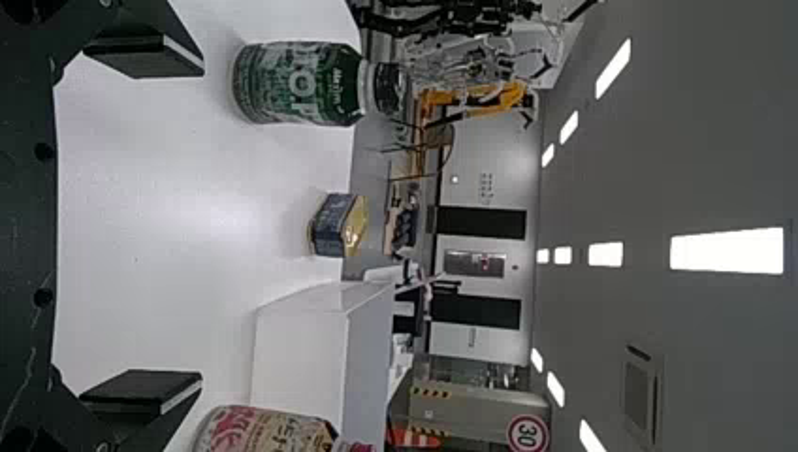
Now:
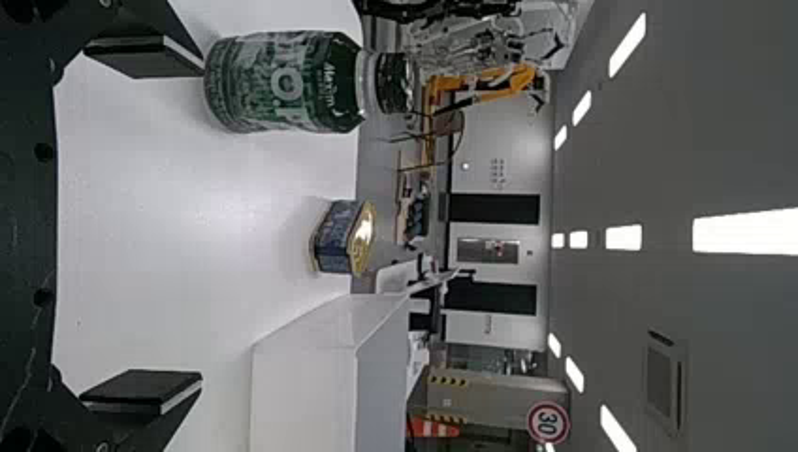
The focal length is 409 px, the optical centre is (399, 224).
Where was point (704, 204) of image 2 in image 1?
[682, 223]
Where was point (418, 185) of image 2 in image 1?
[407, 196]
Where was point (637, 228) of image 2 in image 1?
[618, 245]
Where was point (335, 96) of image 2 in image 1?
[341, 95]
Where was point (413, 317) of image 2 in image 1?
[397, 319]
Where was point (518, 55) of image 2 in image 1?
[508, 73]
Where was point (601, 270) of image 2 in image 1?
[583, 285]
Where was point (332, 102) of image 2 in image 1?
[338, 100]
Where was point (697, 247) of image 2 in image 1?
[674, 264]
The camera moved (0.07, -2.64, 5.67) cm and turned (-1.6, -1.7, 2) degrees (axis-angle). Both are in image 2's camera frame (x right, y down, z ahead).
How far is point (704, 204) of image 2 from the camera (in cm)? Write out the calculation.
Match in image 1: (682, 223)
Lens distortion: small
With the camera's turn undone = (682, 223) rotated by (1.6, 1.7, -2) degrees = (700, 201)
Shift in x = 700 - 704 = -4 px, too small to triangulate
Depth by eye ≈ 328.6 cm
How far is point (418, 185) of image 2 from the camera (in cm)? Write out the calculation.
Match in image 1: (407, 196)
Lens distortion: small
With the camera's turn undone = (407, 196) rotated by (1.6, 1.7, -2) degrees = (418, 184)
Shift in y = 184 - 185 = -1 px, too small to triangulate
Depth by eye ≈ 580.9 cm
